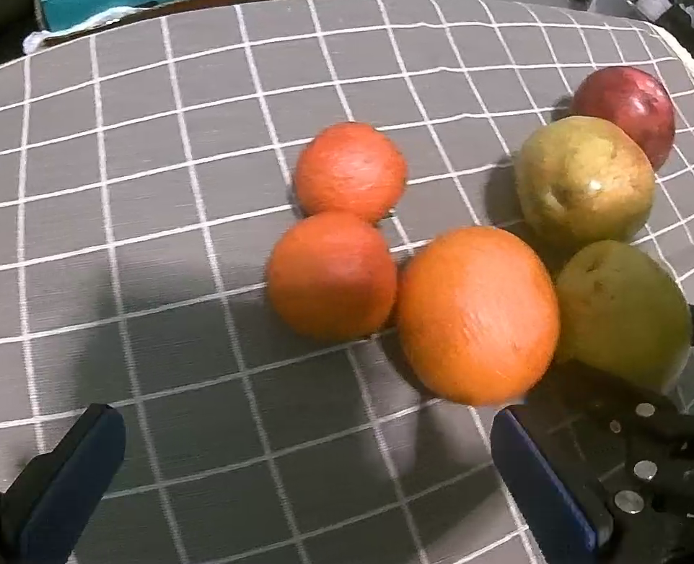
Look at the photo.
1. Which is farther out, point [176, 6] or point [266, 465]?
point [176, 6]
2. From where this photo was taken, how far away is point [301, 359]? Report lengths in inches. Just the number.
6.5
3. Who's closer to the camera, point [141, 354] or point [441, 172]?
point [141, 354]
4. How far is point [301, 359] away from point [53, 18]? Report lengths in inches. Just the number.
13.8
